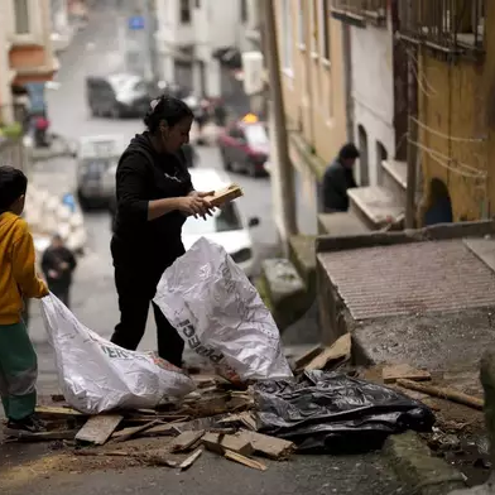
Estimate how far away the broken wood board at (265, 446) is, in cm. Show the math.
Endpoints: (239, 434), (293, 448)
Actual size: about 25.5 cm
Size in the image = sqrt((293 - 239)^2 + (448 - 434)^2) = 56 px
Focal length: about 1190 px
Depth = focal length * actual size / size in the image = 1190 * 25.5 / 56 = 541.9 cm
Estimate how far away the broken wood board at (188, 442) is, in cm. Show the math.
Endpoints: (175, 452), (199, 430)
Actual size: about 15.8 cm
Size in the image = sqrt((199 - 175)^2 + (452 - 430)^2) = 33 px
Depth = focal length * actual size / size in the image = 1190 * 15.8 / 33 = 569.8 cm
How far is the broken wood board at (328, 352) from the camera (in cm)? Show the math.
Endpoints: (304, 369), (350, 333)
Actual size: about 37.7 cm
Size in the image = sqrt((350 - 304)^2 + (369 - 333)^2) = 58 px
Depth = focal length * actual size / size in the image = 1190 * 37.7 / 58 = 773.5 cm
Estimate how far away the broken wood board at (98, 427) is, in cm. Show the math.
Endpoints: (74, 439), (123, 416)
Actual size: about 27.0 cm
Size in the image = sqrt((123 - 74)^2 + (439 - 416)^2) = 54 px
Depth = focal length * actual size / size in the image = 1190 * 27.0 / 54 = 595.0 cm
